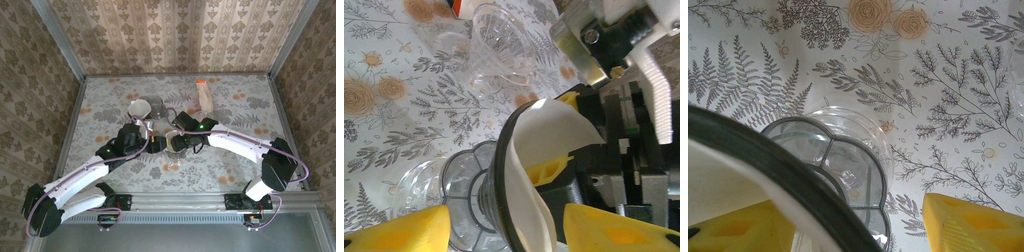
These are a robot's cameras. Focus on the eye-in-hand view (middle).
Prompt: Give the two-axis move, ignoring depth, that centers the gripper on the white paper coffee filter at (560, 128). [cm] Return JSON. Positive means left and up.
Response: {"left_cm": -4, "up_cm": 1}

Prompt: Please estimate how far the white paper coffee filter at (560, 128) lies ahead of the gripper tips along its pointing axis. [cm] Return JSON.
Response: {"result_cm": 6}

